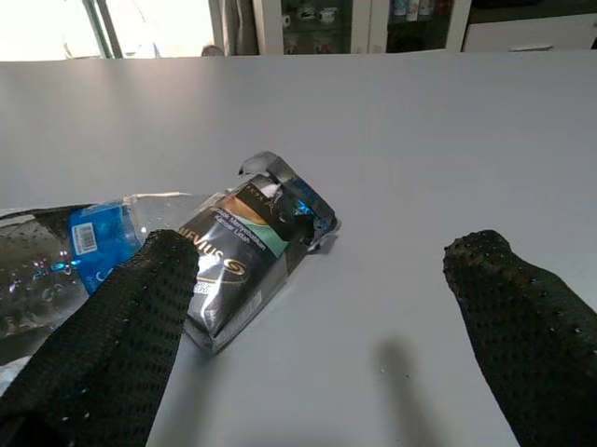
**Question:** Need to know how much deeper the point at (298,273) is than the point at (568,296). A rough figure will do.
**Answer:** ~6in.

**Question:** Guess how far the point at (163,361) is from the lens. A rough figure will do.
**Answer:** ~3in.

**Question:** Less than 10in between the lens and the point at (273,270)? Write 1 for yes and 0 for no.
**Answer:** 1

**Question:** What's the depth of the point at (262,258) in this frame? A rough figure will do.
**Answer:** ~7in.

**Question:** What's the range from the camera to the point at (14,275)? A rough figure will do.
**Answer:** ~6in.

**Question:** How far from the camera would you say the point at (240,233) is? A rough figure will do.
**Answer:** ~7in.

**Question:** The point at (240,233) to the point at (14,275), how far? A rough figure will do.
**Answer:** ~4in.

